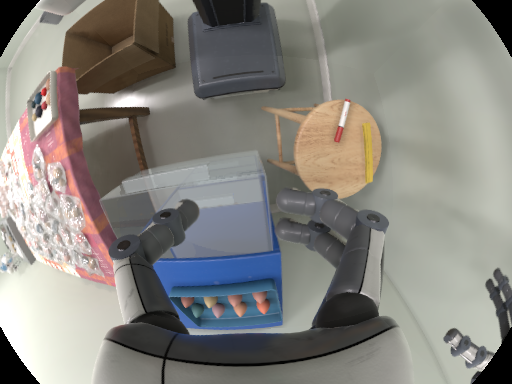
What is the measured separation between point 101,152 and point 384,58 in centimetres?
186.6

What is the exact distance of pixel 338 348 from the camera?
0.021 meters

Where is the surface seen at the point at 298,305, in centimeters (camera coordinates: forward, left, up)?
(55.5, -16.3, -43.4)

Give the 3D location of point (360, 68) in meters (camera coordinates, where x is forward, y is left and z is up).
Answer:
(0.545, -0.471, 0.556)

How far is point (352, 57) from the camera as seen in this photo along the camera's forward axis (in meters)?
0.563

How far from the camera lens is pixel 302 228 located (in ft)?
0.354

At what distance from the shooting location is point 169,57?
727mm

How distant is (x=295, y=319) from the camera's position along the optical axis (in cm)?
50.2

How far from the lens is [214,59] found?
64.9cm

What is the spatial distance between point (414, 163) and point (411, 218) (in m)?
0.195

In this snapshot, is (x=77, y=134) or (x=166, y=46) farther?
(x=166, y=46)

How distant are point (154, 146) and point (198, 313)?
1.088 meters

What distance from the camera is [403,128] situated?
42.5cm

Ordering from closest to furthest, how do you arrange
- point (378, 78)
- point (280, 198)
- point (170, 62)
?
point (280, 198), point (378, 78), point (170, 62)

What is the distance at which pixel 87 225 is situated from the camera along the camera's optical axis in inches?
17.29

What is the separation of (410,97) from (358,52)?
0.360 m

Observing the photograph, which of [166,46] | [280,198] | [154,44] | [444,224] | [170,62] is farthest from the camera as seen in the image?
[170,62]

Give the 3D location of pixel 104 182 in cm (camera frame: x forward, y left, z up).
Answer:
(111.5, 132.3, 8.3)

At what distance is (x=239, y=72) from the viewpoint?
0.687 metres

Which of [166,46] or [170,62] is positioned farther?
[170,62]

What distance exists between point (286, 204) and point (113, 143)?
1.486 m

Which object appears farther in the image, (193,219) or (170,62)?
(170,62)

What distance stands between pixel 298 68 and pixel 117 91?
128.3cm
